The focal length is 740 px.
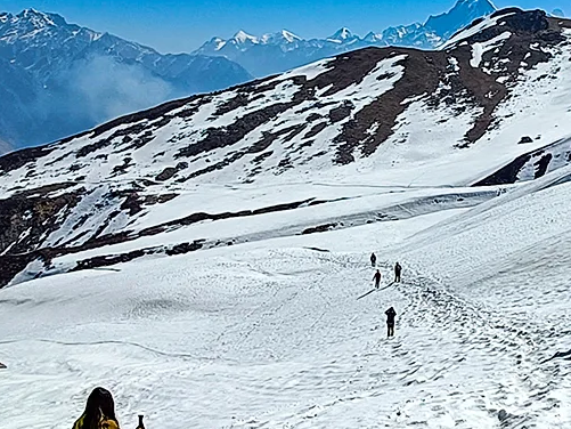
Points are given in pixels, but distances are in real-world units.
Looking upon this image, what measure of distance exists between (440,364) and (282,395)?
472 centimetres

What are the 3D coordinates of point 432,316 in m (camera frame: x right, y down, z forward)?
(5.98, 4.08, 29.34)

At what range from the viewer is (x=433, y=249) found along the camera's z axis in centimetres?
4667

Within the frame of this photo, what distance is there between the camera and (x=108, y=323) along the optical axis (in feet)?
166

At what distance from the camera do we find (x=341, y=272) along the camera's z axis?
4887cm

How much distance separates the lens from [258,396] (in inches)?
881

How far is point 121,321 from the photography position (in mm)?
50694

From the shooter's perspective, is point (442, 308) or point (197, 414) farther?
point (442, 308)

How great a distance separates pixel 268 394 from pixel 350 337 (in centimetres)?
929

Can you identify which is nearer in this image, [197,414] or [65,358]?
[197,414]

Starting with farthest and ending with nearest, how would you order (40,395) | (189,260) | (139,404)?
(189,260)
(40,395)
(139,404)

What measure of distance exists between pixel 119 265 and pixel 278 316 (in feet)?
102

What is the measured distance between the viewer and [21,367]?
40892mm

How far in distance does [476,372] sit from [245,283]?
35147 mm

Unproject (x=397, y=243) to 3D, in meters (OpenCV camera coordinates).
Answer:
(8.78, 2.23, 56.47)

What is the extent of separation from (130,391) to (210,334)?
14.7 m

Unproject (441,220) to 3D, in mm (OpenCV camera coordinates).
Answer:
(13187, 548, 60665)

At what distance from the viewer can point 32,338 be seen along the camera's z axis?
172 ft

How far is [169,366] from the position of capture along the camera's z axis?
34209mm

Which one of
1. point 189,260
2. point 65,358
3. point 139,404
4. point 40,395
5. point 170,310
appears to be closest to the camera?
point 139,404

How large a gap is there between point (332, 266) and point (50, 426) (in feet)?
94.9

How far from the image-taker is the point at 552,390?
13.6 meters

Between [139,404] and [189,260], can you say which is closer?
[139,404]
